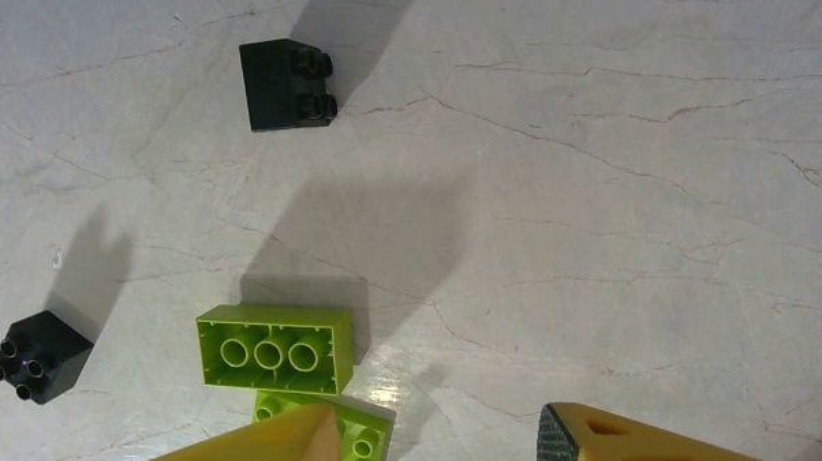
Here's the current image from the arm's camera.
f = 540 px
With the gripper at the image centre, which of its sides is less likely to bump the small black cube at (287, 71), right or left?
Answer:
Right
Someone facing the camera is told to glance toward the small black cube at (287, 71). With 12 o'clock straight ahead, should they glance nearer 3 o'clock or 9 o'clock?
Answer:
3 o'clock
